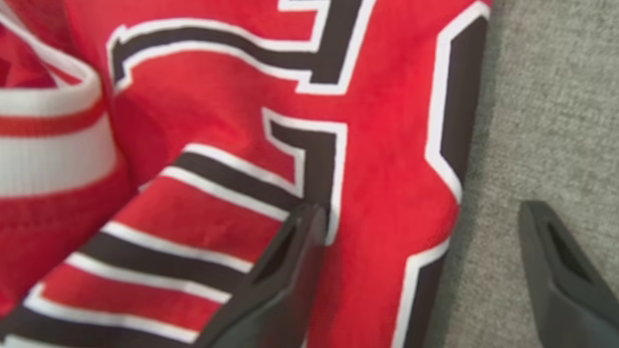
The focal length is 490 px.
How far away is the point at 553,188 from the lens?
0.090 meters

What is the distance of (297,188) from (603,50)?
7.1 cm

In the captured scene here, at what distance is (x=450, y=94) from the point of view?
9.7 cm

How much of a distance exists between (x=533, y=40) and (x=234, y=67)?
0.216 ft

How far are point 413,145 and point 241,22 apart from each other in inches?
2.08

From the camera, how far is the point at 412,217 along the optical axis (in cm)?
9.8

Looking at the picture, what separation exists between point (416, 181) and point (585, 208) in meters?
0.033

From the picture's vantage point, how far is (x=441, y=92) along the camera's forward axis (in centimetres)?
9.8

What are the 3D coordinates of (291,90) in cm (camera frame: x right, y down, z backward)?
(-0.4, -1.9, -11.7)

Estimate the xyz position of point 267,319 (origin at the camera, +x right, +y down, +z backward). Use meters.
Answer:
(-0.006, 0.022, -0.078)

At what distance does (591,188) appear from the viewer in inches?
3.38

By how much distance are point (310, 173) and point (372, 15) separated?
0.038 meters

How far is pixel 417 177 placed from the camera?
9.8 cm

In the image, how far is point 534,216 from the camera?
0.086m

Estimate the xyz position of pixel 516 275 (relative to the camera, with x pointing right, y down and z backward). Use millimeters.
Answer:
(41, 20, -92)

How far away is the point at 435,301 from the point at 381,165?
1.21 inches

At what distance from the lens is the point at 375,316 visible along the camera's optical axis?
0.099 metres

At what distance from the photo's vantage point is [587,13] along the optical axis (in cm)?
9.2
